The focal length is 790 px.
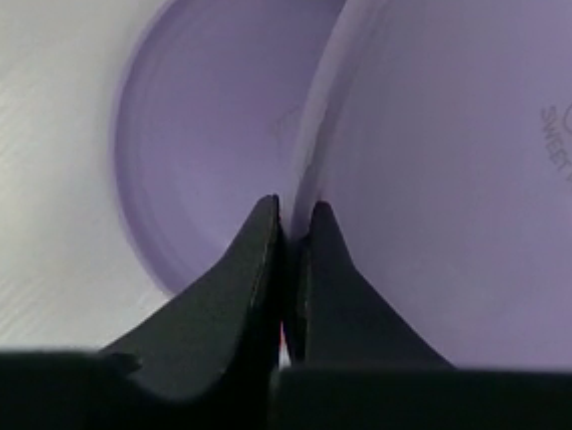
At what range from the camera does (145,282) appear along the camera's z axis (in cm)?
38.6

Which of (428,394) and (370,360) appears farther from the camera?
(370,360)

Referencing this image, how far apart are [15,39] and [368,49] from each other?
273 millimetres

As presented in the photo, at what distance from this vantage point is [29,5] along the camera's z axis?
0.354 metres

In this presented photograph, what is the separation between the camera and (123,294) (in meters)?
0.383

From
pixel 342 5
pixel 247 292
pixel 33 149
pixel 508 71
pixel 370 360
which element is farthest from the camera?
pixel 342 5

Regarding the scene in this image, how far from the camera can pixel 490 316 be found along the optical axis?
19.1 cm

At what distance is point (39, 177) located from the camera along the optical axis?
0.365m

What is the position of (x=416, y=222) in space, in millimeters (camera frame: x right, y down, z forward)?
(27, 1, 163)

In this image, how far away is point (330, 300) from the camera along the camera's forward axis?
0.097m

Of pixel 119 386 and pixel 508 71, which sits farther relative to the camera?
pixel 508 71

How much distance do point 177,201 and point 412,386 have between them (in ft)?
1.164

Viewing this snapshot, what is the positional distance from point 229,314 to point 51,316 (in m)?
0.302

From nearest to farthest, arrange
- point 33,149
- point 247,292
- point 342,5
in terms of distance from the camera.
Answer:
point 247,292 < point 33,149 < point 342,5

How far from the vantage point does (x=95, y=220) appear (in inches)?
14.75

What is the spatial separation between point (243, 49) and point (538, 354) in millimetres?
230

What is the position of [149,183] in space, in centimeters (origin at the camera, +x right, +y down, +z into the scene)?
(-6.4, -1.5, 37.8)

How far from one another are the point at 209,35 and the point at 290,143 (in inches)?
2.65

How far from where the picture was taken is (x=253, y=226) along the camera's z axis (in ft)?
0.425

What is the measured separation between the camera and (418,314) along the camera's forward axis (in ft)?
0.581

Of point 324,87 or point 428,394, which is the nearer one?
point 428,394

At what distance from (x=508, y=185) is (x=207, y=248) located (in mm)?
236

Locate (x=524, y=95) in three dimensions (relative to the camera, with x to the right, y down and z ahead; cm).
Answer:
(4.9, -2.5, 15.9)
